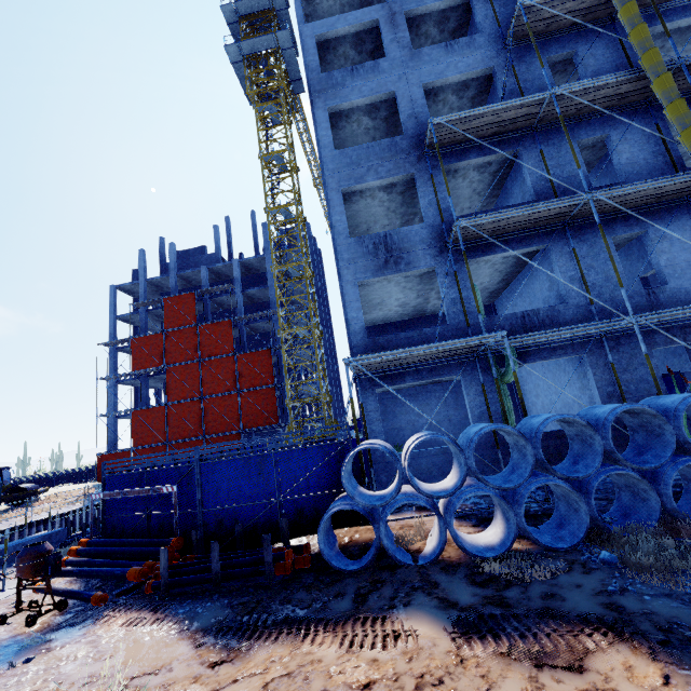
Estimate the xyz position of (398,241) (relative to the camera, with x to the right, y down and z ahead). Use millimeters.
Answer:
(1996, -3892, 12906)

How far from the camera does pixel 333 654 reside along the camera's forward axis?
4.36 meters

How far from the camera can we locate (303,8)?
59.8ft

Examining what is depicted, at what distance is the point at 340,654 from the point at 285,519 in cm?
356

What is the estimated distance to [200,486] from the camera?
340 inches

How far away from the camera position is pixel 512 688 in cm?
348

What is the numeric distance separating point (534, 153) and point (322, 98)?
8.92 metres

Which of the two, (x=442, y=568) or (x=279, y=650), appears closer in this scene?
(x=279, y=650)

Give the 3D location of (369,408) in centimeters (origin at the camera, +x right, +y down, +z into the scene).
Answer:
(83, 215, 1177)

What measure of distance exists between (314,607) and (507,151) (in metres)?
15.3

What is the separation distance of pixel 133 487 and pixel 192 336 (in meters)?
30.0

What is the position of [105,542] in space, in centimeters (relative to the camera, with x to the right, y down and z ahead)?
(-636, 521, 914)

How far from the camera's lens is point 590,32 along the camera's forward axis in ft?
44.9

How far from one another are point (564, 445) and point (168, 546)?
11.3 metres

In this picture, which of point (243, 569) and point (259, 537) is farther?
point (259, 537)

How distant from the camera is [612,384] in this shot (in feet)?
35.9

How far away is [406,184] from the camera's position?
48.4ft

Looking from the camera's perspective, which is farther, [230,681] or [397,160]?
[397,160]

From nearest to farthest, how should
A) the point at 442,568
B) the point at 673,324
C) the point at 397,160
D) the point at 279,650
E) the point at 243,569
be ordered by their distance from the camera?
the point at 279,650 → the point at 442,568 → the point at 243,569 → the point at 673,324 → the point at 397,160

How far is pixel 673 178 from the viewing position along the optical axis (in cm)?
1030

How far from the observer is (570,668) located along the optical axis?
365cm

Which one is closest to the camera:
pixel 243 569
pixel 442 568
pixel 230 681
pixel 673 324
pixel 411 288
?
pixel 230 681

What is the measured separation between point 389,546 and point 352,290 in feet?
28.1
